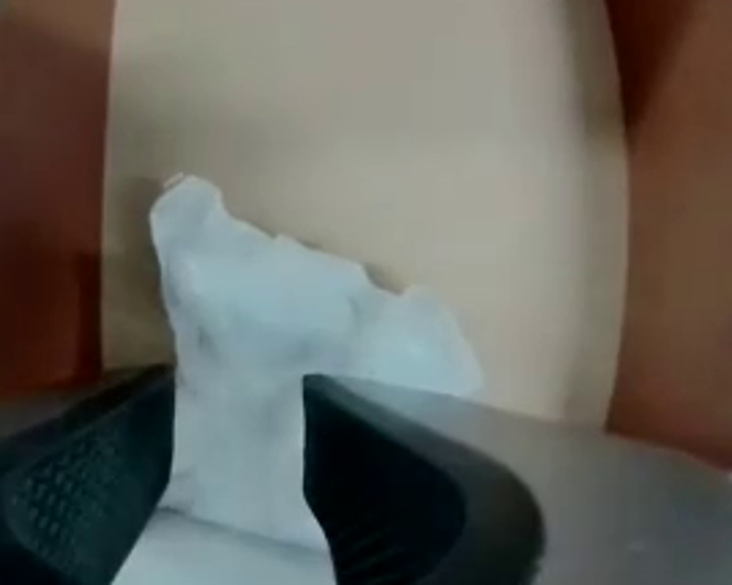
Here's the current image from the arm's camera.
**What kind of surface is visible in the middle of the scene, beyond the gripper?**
A plain beige surface with reddish-brown areas on either side

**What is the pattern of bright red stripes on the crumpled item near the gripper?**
The crumpled item has no red stripes; it is plain and whitish.

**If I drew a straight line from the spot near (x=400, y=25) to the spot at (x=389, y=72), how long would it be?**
16 millimeters.

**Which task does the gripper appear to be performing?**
Handling a soft, crumpled item

